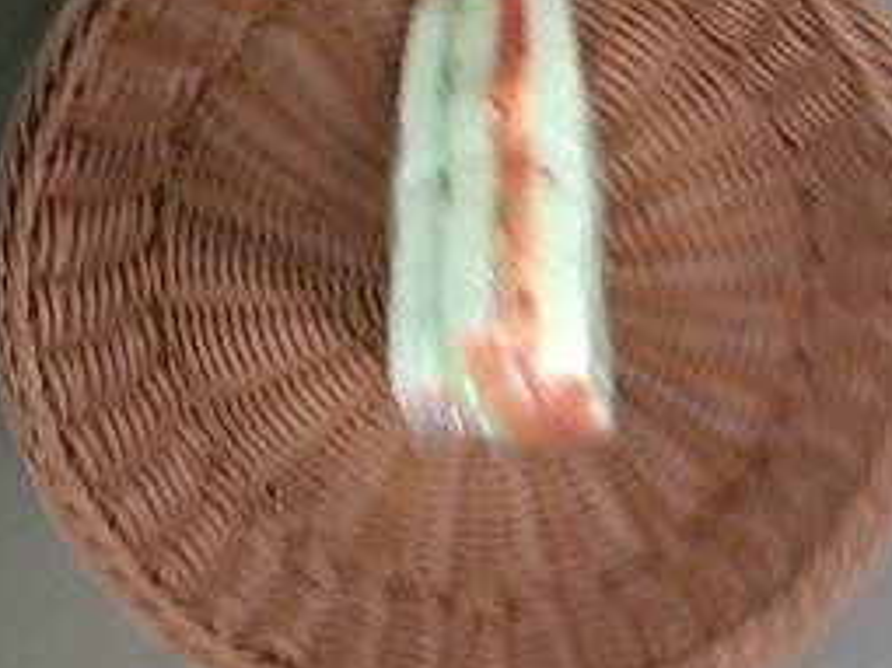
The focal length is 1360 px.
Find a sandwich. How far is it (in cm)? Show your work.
Location: (498, 208)
Edge pixels: (393, 199), (603, 199)
Size in pixels = 603 - 393 = 210 px
True size ≈ 5.6 cm
Depth = focal length × true size / size in pixels = 1360 × 5.6 / 210 = 36.3 cm
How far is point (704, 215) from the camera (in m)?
0.43
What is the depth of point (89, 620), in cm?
48.3
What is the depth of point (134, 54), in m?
0.41
